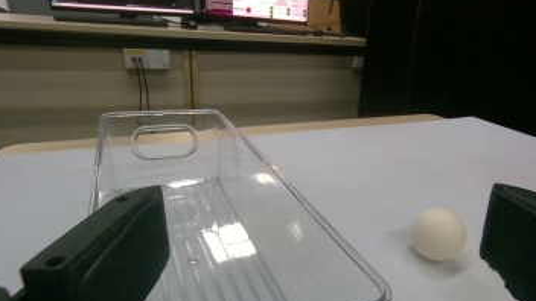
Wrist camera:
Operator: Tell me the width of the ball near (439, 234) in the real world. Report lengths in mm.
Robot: 38
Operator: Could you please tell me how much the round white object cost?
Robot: Sorry, the photo can't show that.
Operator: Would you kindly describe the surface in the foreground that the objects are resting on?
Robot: They are resting on a flat, white tabletop.
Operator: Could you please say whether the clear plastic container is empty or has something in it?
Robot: The clear plastic container appears to be empty.
